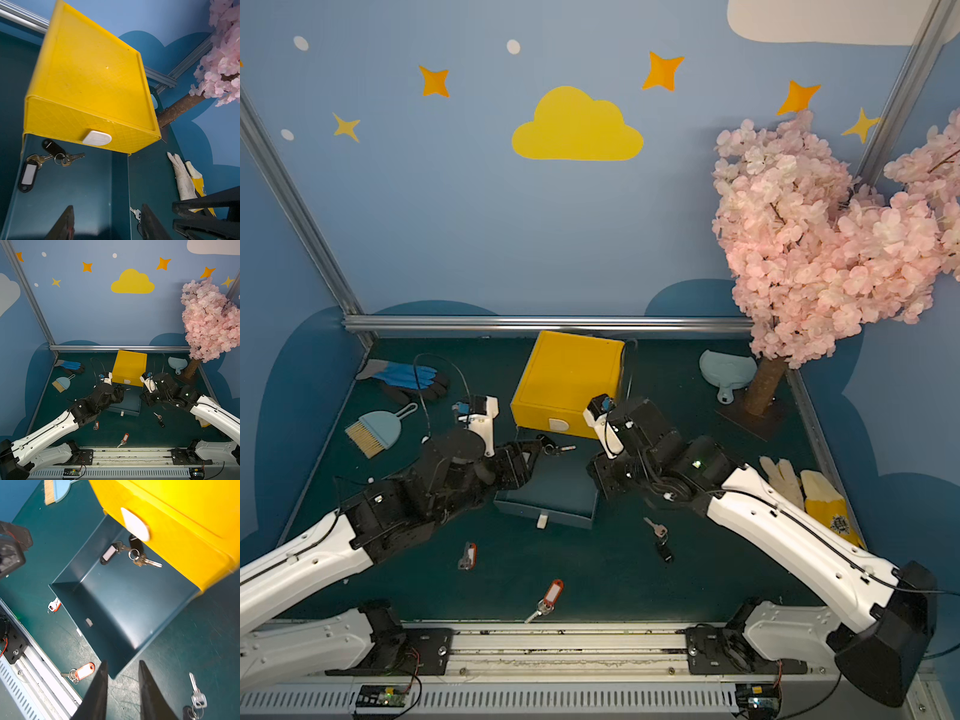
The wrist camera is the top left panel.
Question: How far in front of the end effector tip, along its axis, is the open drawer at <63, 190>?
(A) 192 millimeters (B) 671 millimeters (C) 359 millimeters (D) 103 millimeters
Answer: D

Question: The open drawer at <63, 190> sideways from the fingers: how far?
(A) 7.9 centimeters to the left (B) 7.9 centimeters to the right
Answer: A

